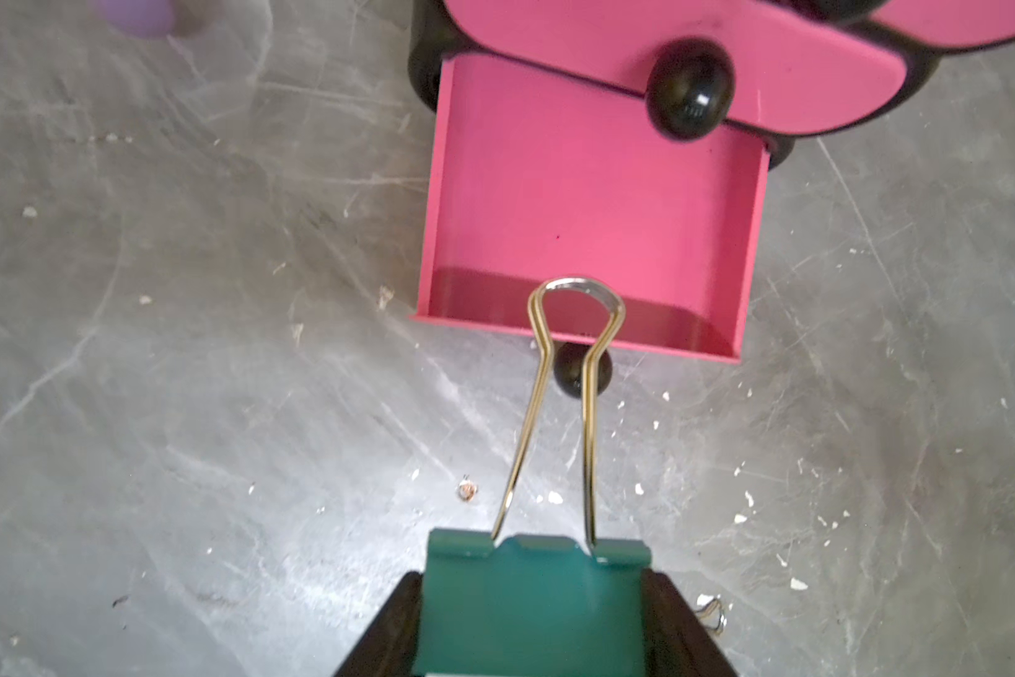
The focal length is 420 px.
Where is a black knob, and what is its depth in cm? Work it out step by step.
Location: (690, 84)
Edges: (647, 89), (733, 89)
Size in the image = 733 - 647 = 86 px
True size ~ 2.9 cm
Depth = focal length * true size / size in the image = 420 * 2.9 / 86 = 14.2 cm
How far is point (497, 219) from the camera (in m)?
0.214
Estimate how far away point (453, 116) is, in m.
0.193
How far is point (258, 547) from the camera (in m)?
0.196
